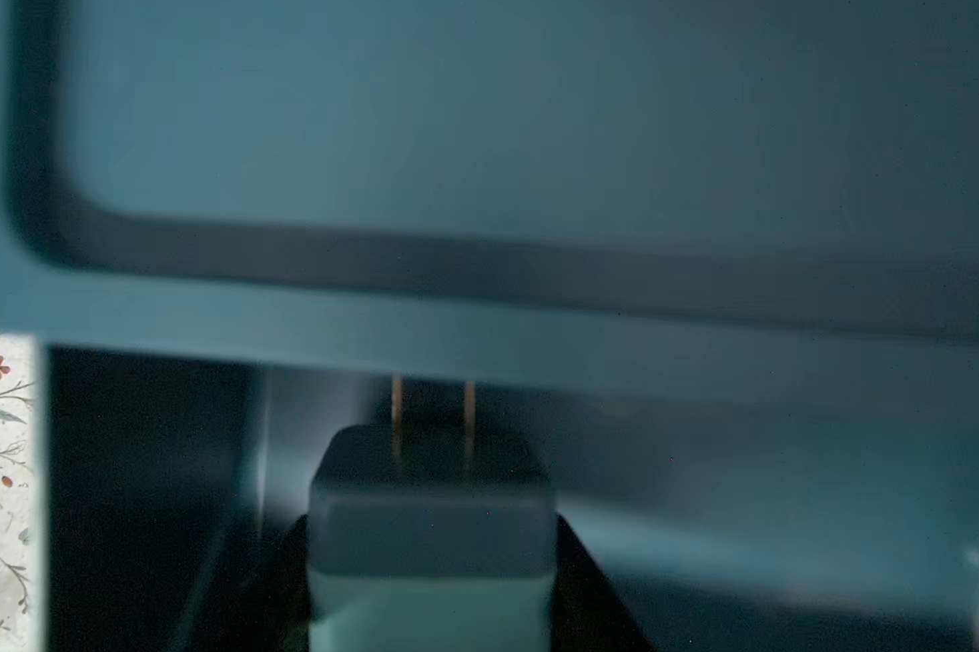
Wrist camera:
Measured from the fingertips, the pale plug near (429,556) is 2.9 centimeters away.
